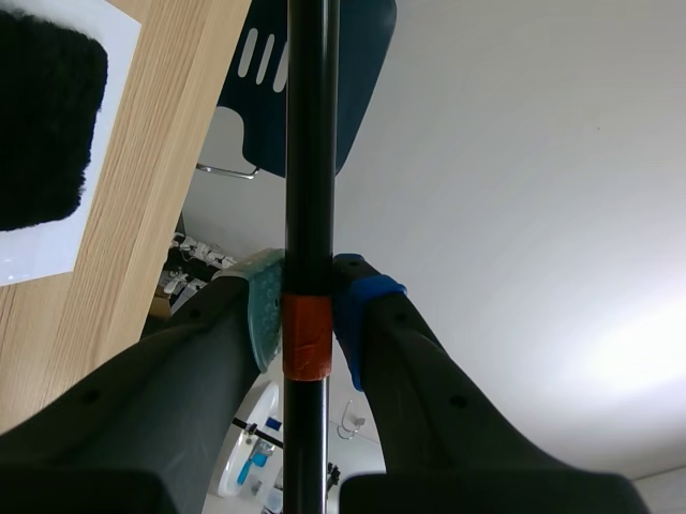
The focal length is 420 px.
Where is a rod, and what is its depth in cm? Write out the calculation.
Location: (309, 139)
Edges: (285, 256), (331, 257)
Size in the image = sqrt((331 - 285)^2 + (257 - 256)^2) = 46 px
Physical size ≈ 1.2 cm
Depth = focal length * physical size / size in the image = 420 * 1.2 / 46 = 11.0 cm
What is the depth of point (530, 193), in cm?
122.0
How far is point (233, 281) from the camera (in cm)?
10.0
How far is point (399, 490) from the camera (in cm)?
4.3
